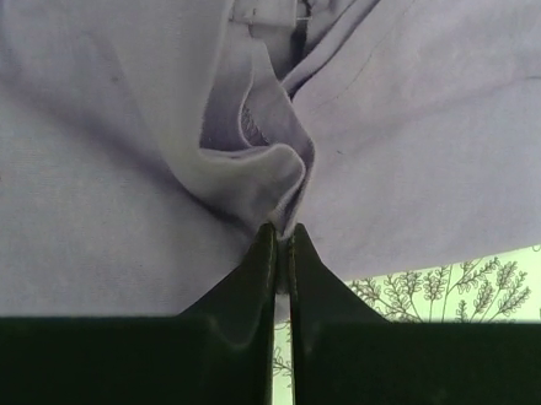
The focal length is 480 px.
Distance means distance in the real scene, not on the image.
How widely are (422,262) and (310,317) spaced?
6.23 inches

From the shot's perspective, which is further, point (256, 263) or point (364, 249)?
point (364, 249)

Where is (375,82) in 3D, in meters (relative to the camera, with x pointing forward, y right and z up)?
(0.179, 0.040, 0.045)

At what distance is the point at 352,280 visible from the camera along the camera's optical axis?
8.46 inches

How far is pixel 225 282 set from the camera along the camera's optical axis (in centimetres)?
9.9

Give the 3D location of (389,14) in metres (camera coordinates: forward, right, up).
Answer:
(0.173, 0.044, 0.070)

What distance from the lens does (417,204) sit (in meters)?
0.21

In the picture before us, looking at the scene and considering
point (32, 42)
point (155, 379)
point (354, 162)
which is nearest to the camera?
point (155, 379)

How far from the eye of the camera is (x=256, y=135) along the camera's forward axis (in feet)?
0.52

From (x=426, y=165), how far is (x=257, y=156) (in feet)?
0.33

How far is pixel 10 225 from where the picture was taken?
15.7 cm

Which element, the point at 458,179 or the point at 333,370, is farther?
the point at 458,179

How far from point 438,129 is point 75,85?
148mm

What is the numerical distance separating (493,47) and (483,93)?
0.02 metres

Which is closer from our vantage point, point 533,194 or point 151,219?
point 151,219

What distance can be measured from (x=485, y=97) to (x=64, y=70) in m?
0.17

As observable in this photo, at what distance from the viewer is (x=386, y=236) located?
21.4 cm

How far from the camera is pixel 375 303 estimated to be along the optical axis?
0.22 meters

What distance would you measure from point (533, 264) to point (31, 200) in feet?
0.76

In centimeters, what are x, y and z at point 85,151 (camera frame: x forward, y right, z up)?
(15.9, -6.0, 1.7)

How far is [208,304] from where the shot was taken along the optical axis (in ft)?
0.28

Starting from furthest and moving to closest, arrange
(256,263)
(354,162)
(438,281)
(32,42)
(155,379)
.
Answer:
(438,281)
(354,162)
(32,42)
(256,263)
(155,379)

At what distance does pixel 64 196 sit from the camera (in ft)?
0.52
